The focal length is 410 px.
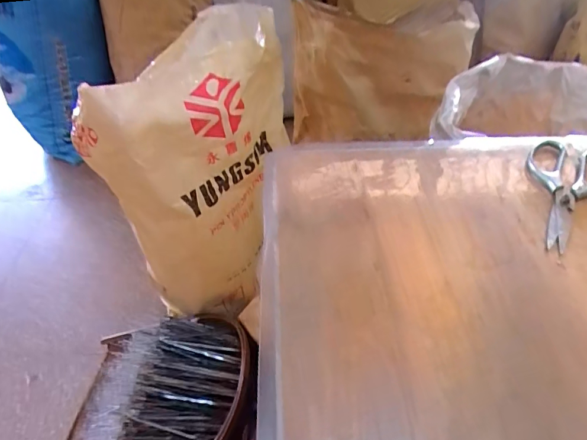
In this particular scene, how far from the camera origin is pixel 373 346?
318mm

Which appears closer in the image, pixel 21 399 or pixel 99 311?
pixel 21 399

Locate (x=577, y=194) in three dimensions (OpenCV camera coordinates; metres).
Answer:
(0.319, -0.028, 0.438)

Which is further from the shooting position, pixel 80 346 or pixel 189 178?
pixel 80 346

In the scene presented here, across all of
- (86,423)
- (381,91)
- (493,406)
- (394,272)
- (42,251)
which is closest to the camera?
(493,406)

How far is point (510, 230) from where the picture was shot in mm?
405

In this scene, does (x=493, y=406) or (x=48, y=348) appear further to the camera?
(x=48, y=348)

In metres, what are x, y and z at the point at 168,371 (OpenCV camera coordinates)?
(-0.237, 0.289, 0.807)

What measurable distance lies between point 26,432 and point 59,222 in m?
0.713

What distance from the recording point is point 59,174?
63.37 inches

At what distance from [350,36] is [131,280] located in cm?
83.6

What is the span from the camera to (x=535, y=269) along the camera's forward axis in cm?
36.9

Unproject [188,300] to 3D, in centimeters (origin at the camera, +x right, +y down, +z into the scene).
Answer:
(-23.2, 18.0, 93.9)

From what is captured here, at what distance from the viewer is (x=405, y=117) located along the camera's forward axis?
0.974 meters

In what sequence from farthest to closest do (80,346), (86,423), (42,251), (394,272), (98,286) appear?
(42,251)
(98,286)
(80,346)
(86,423)
(394,272)

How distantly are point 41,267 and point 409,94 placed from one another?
1.184 m

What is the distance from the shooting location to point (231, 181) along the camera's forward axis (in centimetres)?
81.6

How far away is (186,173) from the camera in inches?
31.10

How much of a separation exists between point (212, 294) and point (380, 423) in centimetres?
69.5

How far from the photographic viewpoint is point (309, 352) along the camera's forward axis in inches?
12.44

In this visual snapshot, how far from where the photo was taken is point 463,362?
30.1 cm

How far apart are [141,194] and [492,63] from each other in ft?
2.278

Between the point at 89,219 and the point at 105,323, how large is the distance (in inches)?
16.17
